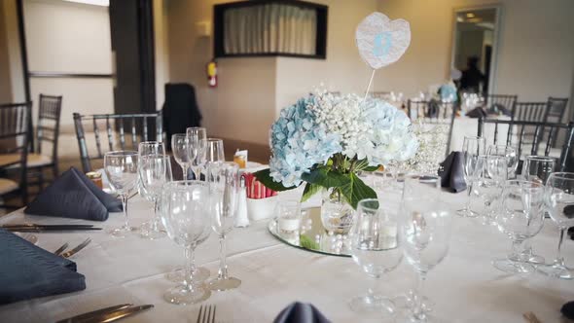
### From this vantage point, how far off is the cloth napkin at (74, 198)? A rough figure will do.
Estimated at 4 ft.

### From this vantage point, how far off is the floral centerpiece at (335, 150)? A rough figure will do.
Estimated at 4 ft.

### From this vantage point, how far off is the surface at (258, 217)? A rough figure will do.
Estimated at 5 ft.

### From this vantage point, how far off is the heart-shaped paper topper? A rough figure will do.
Estimated at 4 ft.

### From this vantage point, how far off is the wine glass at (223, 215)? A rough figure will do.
Estimated at 3 ft.

